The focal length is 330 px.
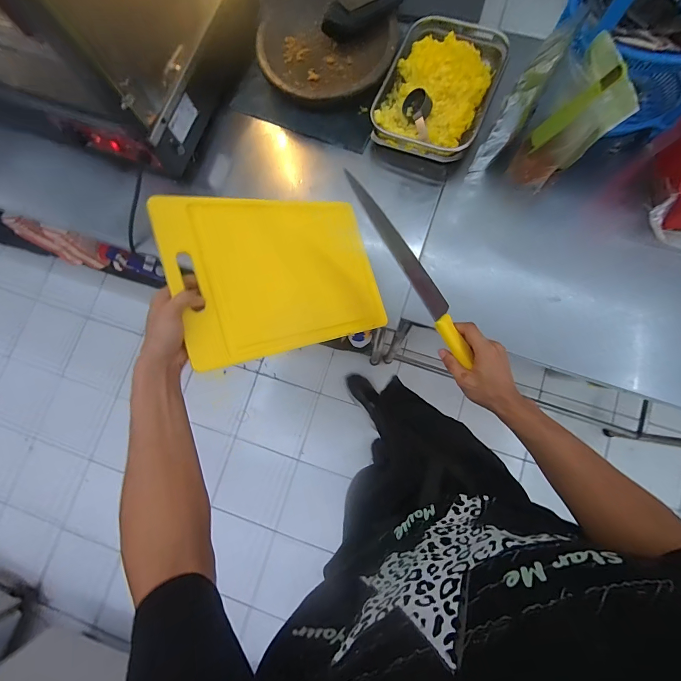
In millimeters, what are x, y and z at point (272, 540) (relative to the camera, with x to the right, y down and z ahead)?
(-280, 825, 1371)

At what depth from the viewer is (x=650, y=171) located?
24.84 inches

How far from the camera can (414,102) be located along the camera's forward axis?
26.51 inches

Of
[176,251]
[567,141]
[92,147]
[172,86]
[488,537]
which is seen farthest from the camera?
[92,147]

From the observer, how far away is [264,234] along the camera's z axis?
53.4cm

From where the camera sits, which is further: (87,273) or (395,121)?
(87,273)

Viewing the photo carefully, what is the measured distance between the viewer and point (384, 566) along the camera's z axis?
0.347 meters

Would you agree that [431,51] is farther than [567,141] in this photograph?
Yes

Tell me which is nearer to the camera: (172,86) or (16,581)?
(172,86)

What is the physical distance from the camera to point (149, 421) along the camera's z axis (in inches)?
15.38

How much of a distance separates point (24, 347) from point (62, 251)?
0.597 meters

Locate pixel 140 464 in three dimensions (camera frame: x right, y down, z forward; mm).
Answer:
(-220, 136, 365)

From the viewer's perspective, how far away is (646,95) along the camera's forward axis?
650 mm

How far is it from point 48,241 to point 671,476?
2748 mm

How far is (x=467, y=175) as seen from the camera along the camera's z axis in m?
0.689

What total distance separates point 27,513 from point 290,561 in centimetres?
116.7

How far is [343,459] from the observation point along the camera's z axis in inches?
57.23

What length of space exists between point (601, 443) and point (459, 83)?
4.620 feet

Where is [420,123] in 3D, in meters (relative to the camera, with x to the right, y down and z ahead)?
(0.157, -0.424, 0.650)

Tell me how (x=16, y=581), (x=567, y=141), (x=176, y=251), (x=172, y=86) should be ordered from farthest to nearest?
1. (x=16, y=581)
2. (x=172, y=86)
3. (x=567, y=141)
4. (x=176, y=251)

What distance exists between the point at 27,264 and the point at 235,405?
1313 mm

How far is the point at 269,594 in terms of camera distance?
1308mm

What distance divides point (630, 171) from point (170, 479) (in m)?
0.948
